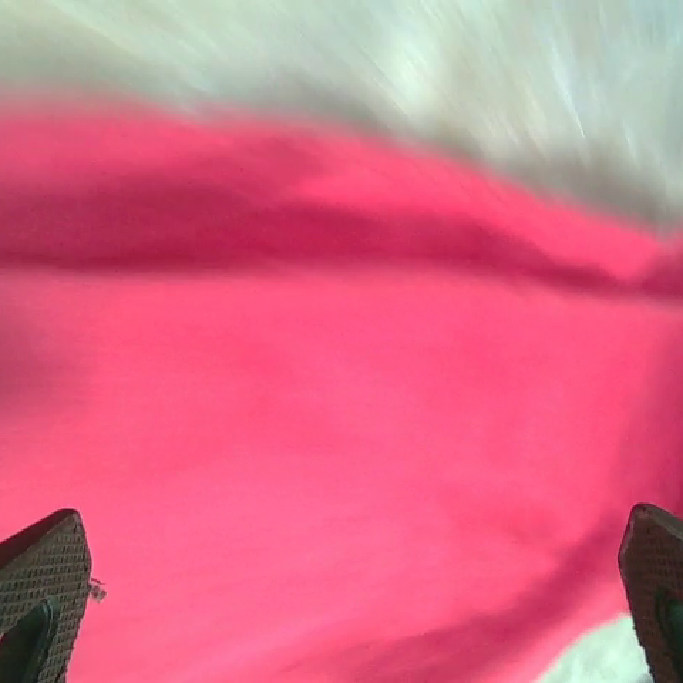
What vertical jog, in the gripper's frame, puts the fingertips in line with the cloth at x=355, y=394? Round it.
Shift 3 centimetres down.

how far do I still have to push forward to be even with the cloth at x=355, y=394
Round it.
It's 9 centimetres.

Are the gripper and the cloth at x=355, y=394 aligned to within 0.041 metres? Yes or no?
Yes

